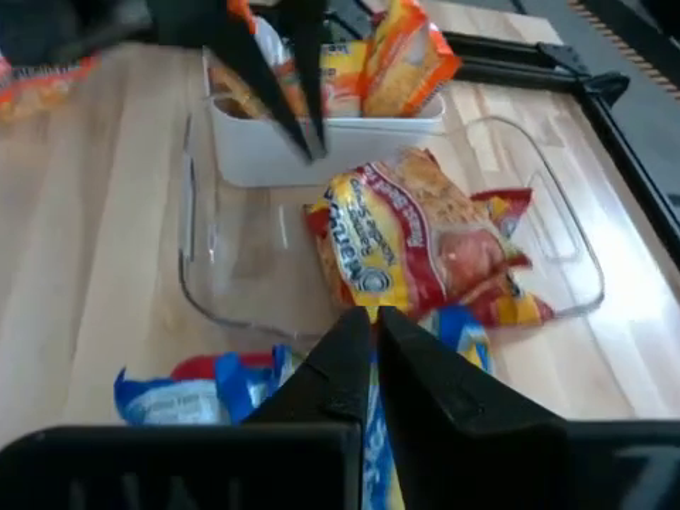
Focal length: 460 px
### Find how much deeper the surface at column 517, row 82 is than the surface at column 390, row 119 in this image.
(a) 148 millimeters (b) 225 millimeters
b

